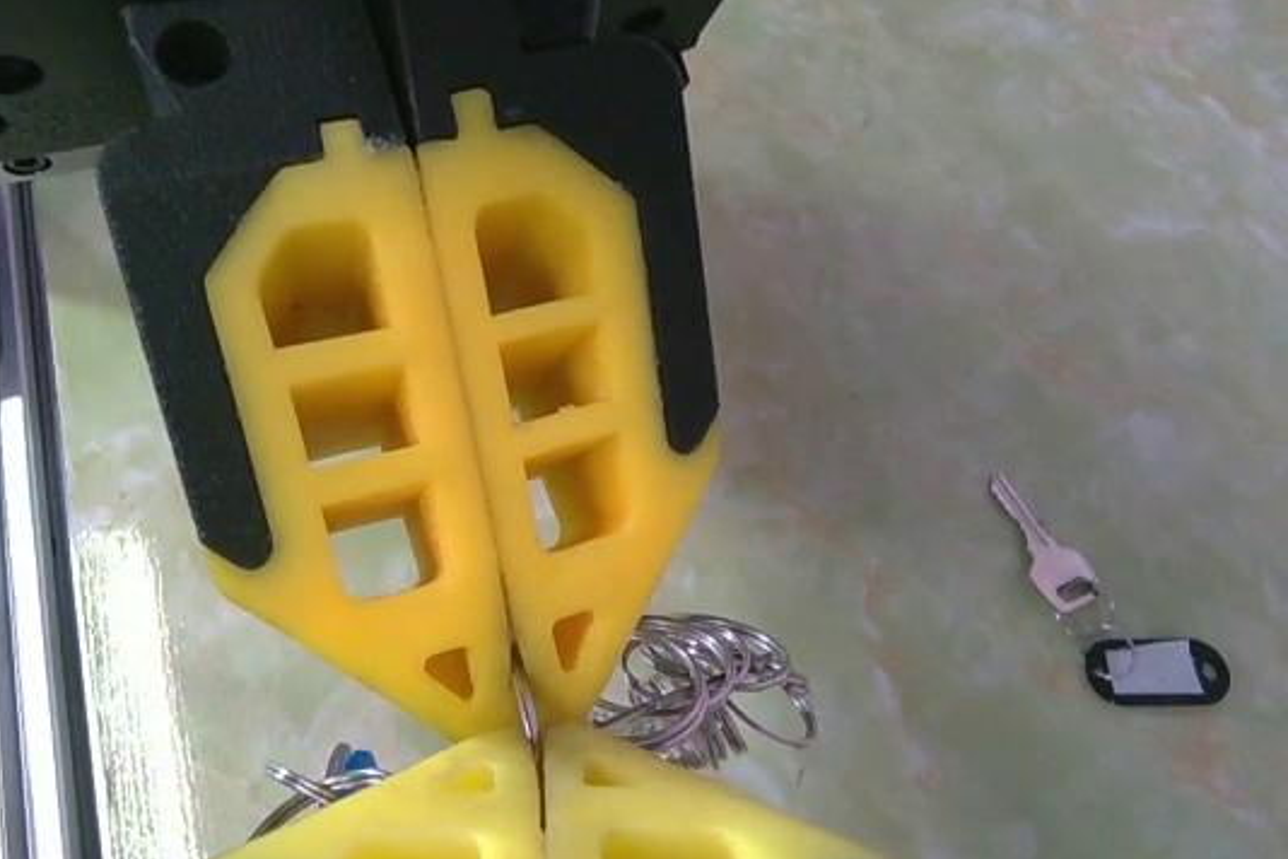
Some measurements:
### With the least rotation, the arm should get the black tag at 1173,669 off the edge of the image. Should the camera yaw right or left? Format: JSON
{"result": "left"}

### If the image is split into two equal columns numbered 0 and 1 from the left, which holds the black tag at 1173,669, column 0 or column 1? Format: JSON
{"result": "column 1"}

